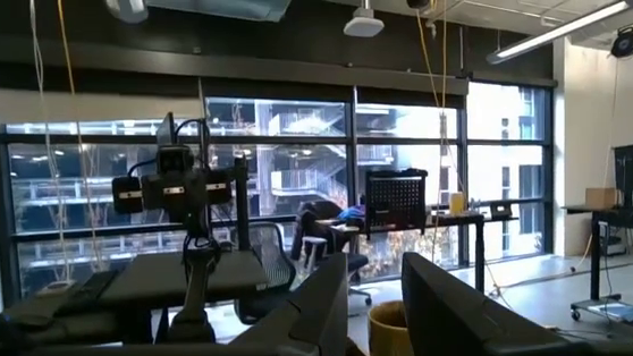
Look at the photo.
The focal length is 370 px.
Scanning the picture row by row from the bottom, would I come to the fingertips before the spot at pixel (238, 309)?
No.
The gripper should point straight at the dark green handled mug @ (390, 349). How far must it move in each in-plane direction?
4.7 cm right and 27.5 cm down to line up with the dark green handled mug @ (390, 349).
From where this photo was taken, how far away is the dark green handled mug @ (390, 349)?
About 45.9 cm.
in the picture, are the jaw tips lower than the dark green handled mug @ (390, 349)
No.
